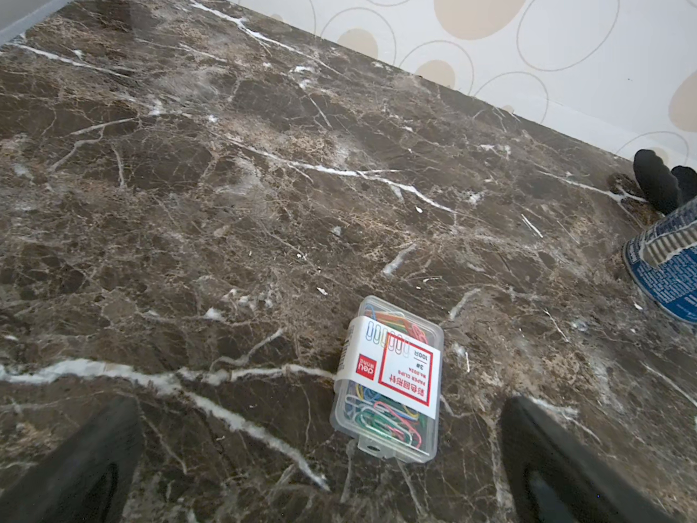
<question>Work out how far left or right the case is from the claw. Answer in cm. No need to be exact.</question>
<answer>Something like 4 centimetres right.</answer>
<question>For this image, determine the depth of the case. Answer in cm. No need to be exact.</question>
<answer>19 centimetres from the camera.</answer>
